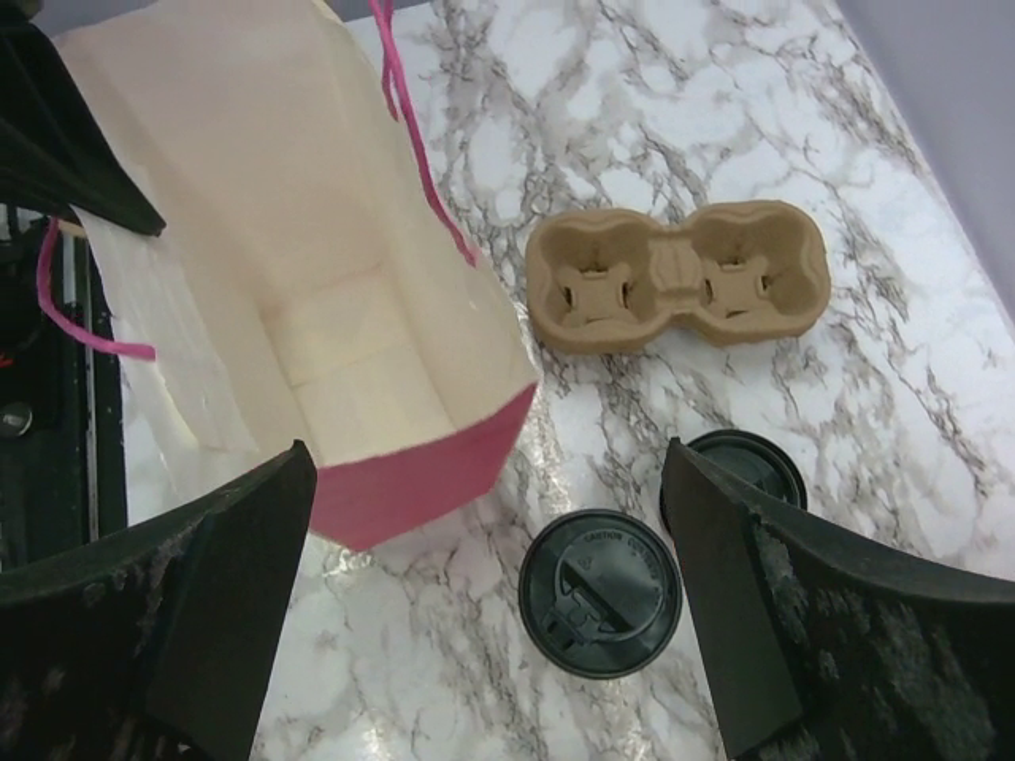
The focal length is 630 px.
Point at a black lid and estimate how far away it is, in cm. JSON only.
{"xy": [600, 598], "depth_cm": 33.3}
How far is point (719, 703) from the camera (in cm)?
11.3
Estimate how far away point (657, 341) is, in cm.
49.8
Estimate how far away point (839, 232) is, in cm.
51.7
